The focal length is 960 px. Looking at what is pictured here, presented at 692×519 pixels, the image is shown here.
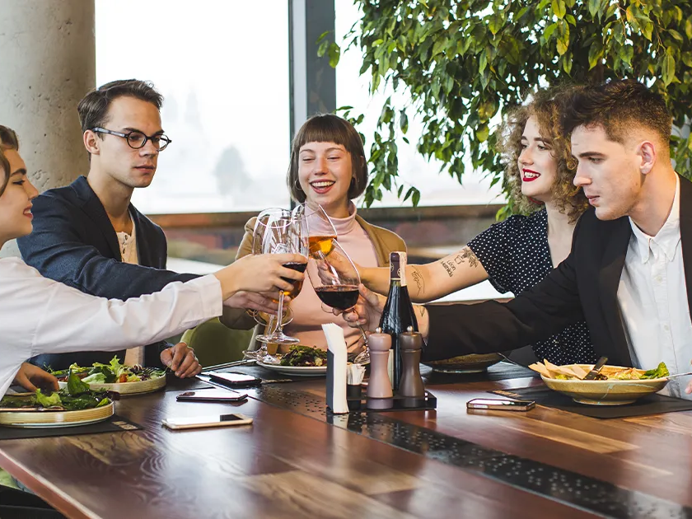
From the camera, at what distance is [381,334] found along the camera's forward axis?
2026mm

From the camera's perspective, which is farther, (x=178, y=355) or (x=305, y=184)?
(x=305, y=184)

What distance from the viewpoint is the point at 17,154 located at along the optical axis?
94.4 inches

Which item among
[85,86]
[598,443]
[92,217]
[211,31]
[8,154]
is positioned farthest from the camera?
[211,31]

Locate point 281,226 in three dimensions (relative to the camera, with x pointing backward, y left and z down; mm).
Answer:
(-2139, 145, -73)

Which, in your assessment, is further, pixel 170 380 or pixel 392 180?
pixel 392 180

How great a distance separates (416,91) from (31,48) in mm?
1504

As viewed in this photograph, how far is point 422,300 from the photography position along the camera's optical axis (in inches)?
129

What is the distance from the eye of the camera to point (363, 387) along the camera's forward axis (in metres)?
2.16

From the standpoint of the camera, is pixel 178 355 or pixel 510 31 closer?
pixel 178 355

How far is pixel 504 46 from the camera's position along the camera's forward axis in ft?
11.3

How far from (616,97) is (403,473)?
1.42 metres

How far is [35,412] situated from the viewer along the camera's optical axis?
1884mm

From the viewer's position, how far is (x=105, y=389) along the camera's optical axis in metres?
2.23

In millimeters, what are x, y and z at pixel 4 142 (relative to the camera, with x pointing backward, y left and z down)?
(-2402, 860, -296)

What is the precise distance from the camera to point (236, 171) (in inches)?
189

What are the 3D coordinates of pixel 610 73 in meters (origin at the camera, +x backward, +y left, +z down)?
(-3.76, -1.04, -0.73)

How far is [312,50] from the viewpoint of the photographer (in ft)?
15.6

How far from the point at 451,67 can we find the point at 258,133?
4.90ft

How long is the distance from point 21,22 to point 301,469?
273cm

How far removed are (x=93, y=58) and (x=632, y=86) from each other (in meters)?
2.23

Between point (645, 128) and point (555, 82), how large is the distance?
3.77ft

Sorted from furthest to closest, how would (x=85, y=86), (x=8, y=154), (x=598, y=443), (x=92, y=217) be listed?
1. (x=85, y=86)
2. (x=92, y=217)
3. (x=8, y=154)
4. (x=598, y=443)
